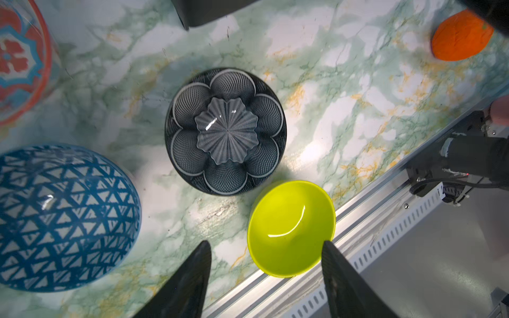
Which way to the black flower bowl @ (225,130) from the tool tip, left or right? It's left for the black flower bowl @ (225,130).
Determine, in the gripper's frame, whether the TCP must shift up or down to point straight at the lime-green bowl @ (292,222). It's down.
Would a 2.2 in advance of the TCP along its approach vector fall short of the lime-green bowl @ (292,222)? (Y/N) Y.
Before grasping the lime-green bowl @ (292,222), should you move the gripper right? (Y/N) Y.
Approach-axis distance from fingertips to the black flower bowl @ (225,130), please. Approx. 13.8 cm.
